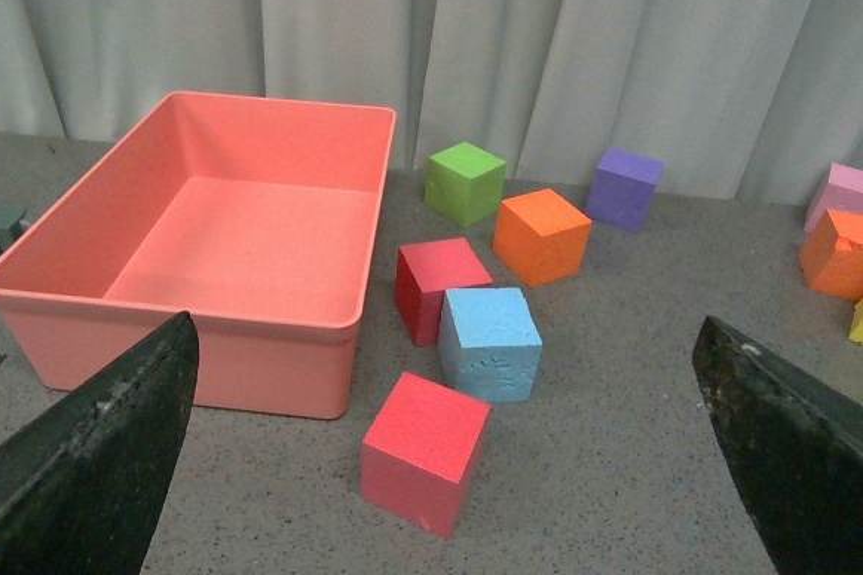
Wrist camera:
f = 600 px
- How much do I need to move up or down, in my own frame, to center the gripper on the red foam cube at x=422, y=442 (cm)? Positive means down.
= +20.8
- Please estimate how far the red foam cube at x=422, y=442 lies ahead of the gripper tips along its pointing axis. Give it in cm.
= 15.2
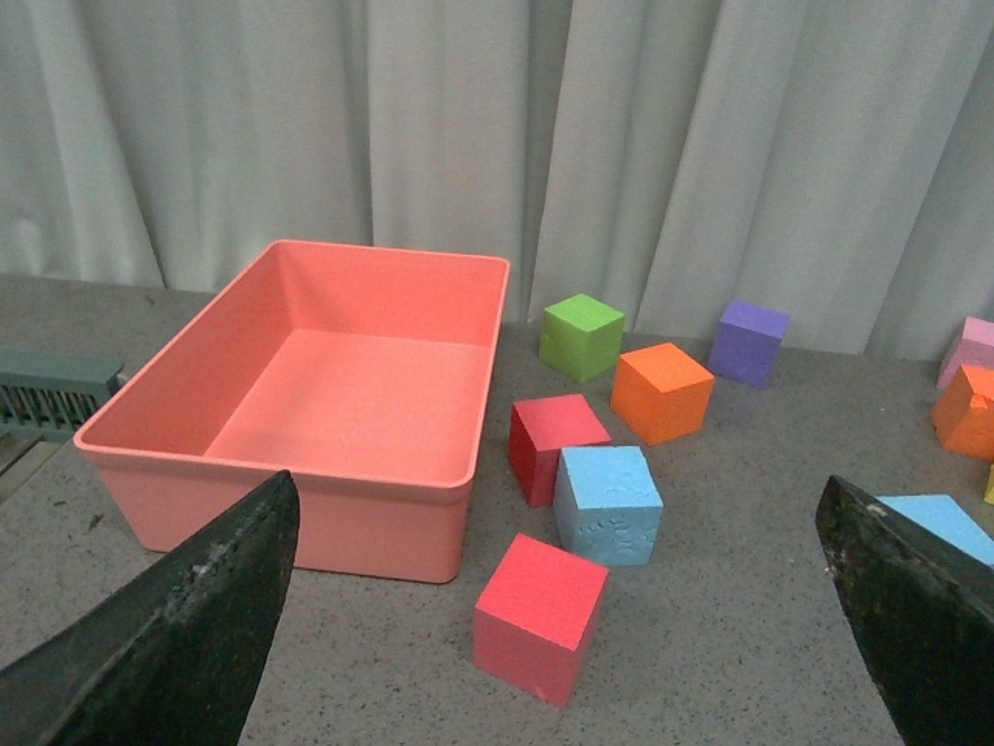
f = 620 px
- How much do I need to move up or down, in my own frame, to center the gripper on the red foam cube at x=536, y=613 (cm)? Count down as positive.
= +20.8
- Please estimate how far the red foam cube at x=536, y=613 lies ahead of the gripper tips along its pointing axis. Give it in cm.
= 14.8
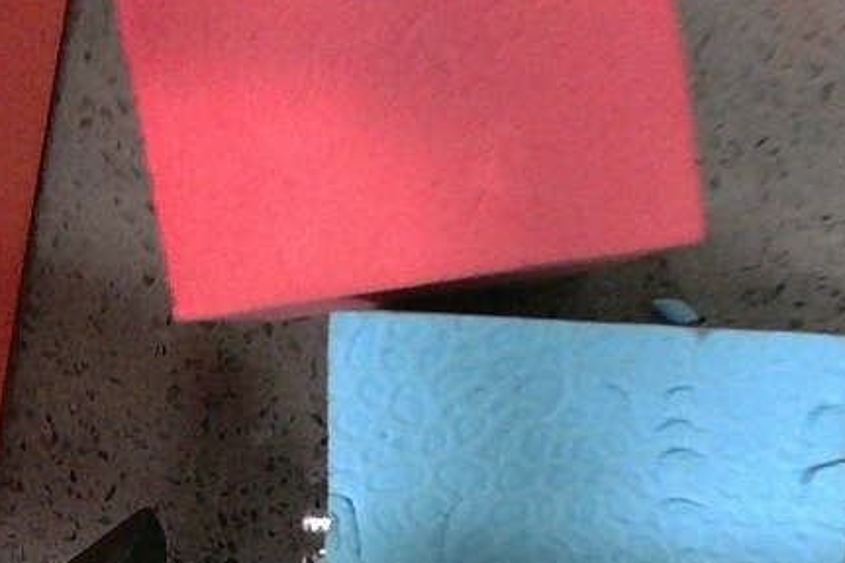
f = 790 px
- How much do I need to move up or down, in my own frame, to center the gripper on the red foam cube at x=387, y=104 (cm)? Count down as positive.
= -5.3
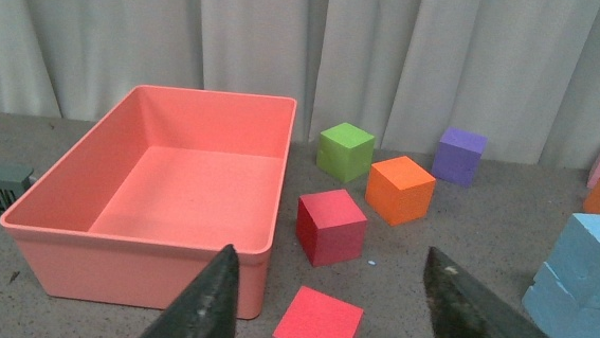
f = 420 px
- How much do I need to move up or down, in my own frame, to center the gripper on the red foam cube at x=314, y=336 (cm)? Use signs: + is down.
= +20.8
